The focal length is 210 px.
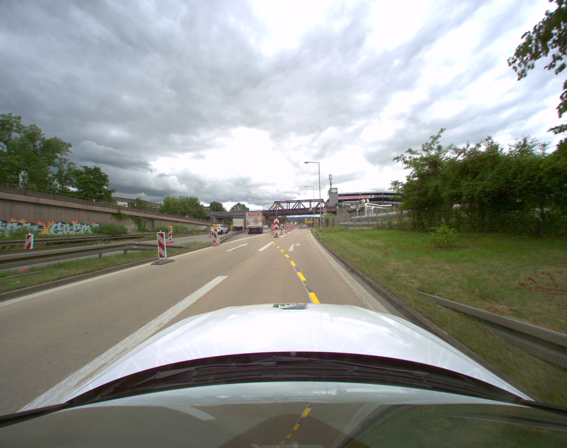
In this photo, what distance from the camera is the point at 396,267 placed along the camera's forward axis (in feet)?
19.0

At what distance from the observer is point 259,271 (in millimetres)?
6756

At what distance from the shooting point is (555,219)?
817 centimetres

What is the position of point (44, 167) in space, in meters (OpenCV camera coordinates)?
(-40.24, -9.04, 35.13)

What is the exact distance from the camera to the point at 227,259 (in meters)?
9.38

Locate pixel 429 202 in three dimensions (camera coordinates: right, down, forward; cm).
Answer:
(983, -140, 1463)

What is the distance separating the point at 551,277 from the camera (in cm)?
436

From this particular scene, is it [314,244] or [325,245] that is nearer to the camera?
[325,245]

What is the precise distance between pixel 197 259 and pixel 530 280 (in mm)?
10276

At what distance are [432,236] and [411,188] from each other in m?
6.81

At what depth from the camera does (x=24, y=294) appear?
4802 millimetres

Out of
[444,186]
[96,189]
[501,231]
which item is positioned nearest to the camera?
[501,231]

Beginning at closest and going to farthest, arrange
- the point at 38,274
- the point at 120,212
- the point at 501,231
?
the point at 38,274
the point at 501,231
the point at 120,212

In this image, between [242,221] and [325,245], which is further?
[242,221]

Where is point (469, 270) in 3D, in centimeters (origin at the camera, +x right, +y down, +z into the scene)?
(450, 117, 525)

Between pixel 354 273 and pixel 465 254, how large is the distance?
408 cm

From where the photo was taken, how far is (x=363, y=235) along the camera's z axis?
17736mm

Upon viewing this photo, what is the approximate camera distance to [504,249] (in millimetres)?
7430

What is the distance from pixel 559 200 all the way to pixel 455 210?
200 inches

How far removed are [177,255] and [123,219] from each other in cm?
3186

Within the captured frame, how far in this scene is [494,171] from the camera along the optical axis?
31.3 ft

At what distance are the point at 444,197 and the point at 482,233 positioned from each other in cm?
283

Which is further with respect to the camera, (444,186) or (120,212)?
(120,212)
